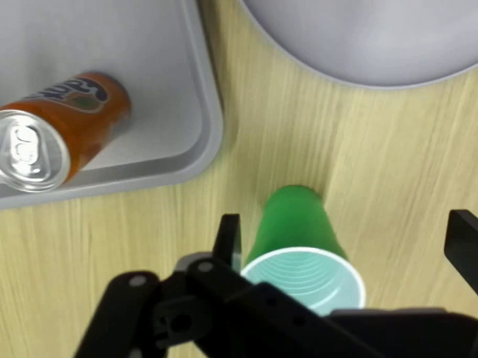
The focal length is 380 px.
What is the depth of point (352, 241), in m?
0.386
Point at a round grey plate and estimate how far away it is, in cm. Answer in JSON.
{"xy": [379, 43], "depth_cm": 29.4}
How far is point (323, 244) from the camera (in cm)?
25.4
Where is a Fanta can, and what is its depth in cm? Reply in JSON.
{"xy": [48, 131], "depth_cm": 22.4}
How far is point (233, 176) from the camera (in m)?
0.355
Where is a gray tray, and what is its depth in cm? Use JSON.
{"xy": [27, 42], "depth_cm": 30.1}
